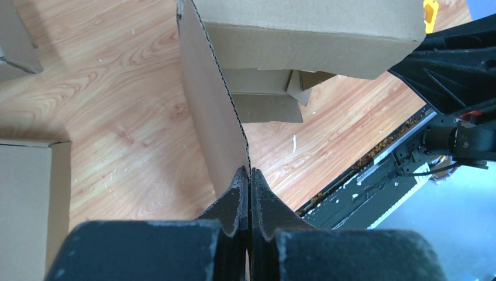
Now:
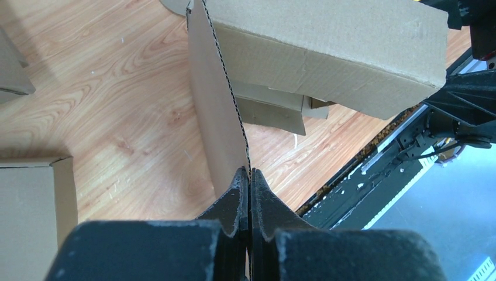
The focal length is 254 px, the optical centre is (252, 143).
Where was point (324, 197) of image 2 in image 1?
[318, 205]
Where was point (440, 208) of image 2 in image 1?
[431, 226]
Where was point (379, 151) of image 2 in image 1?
[375, 164]
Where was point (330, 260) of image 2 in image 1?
on the gripper
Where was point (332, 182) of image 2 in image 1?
[327, 191]
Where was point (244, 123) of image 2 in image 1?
[243, 123]
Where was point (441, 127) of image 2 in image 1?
[436, 144]
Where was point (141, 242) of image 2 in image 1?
on the gripper
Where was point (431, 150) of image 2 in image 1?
[426, 167]
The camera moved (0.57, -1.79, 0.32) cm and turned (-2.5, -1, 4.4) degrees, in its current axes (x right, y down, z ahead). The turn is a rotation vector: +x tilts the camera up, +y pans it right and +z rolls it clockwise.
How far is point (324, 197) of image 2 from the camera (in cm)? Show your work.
Same point in image 1: (318, 205)
Lens distortion: small
Without the rotation = (318, 205) rotated by (2.5, 1, -4.4) degrees = (326, 188)
Shift in y = 188 - 197 = -9 px, too small to triangulate
Depth by eye ≈ 50.4 cm
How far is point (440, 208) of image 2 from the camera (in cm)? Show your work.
Same point in image 1: (431, 226)
Lens distortion: small
Without the rotation = (431, 226) rotated by (2.5, 1, -4.4) degrees = (441, 201)
Shift in y = 201 - 208 = -7 px, too small to triangulate
Depth by eye ≈ 59.8 cm
